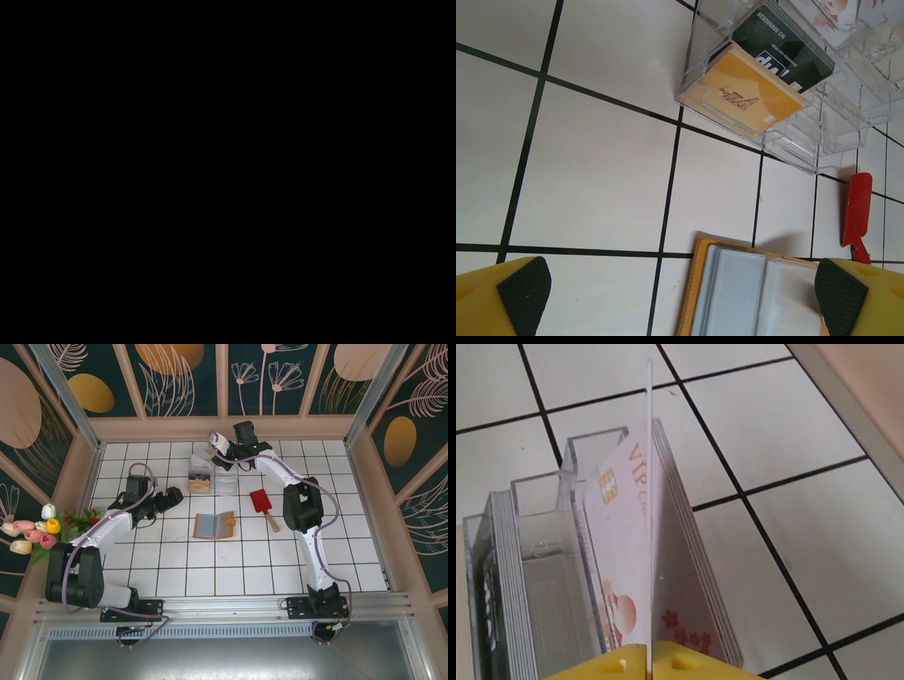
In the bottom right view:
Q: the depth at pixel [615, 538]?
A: Pixel [615, 538] sits about 14.6 centimetres away.
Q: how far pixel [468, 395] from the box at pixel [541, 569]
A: Just about 18.1 centimetres.
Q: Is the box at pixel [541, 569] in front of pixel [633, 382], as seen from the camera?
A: Yes
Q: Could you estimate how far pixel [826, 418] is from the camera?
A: That's 31.8 centimetres.
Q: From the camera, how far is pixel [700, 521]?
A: Somewhere near 26.0 centimetres.
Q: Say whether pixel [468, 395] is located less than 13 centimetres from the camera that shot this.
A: No
